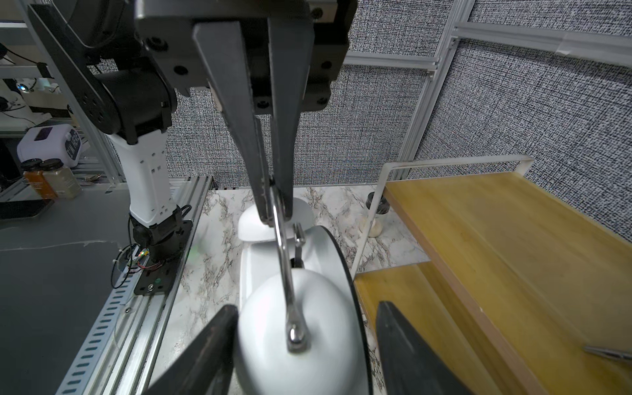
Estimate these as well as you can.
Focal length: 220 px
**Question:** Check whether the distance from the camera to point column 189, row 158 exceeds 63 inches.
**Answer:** No

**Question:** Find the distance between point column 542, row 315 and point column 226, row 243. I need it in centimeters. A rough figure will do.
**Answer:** 59 centimeters

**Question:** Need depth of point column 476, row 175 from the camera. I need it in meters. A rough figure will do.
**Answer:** 0.27 meters

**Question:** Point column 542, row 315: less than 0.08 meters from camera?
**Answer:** No

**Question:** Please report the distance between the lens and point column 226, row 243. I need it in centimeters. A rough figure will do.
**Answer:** 60 centimeters

